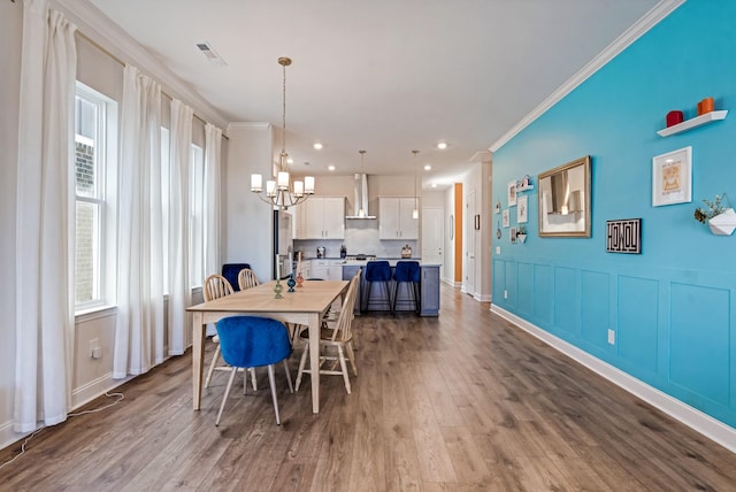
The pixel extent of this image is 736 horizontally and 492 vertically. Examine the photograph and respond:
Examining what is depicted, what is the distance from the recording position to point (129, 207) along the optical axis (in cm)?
303

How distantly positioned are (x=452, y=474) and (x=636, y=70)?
3.34 m

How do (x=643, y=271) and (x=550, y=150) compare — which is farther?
(x=550, y=150)

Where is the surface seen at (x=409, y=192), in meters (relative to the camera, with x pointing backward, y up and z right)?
(-8.57, 1.30, 1.02)

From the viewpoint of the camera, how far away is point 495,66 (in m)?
3.45

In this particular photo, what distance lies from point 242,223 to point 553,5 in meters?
4.39

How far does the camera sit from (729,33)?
214 cm

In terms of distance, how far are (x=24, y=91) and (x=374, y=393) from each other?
10.2ft

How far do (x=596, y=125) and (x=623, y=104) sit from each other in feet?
1.23

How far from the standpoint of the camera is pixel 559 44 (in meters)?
3.08

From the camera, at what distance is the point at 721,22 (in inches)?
86.5

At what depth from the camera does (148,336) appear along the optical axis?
10.9 ft

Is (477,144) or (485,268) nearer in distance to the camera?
(477,144)

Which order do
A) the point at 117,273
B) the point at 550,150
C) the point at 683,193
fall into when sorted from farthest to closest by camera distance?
the point at 550,150
the point at 117,273
the point at 683,193

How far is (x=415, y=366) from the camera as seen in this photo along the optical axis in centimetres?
353

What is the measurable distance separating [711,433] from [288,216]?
19.1 feet

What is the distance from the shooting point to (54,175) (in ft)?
7.55

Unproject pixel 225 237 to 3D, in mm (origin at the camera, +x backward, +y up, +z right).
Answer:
(-5203, 127, -2094)

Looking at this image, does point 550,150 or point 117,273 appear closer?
point 117,273

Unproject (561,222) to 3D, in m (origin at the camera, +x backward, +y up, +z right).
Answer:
(-4.02, 0.27, 2.21)

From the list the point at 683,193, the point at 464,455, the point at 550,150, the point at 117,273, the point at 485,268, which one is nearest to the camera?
the point at 464,455

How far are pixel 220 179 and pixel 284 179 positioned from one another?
2.06 meters

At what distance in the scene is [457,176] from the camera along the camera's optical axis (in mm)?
8992
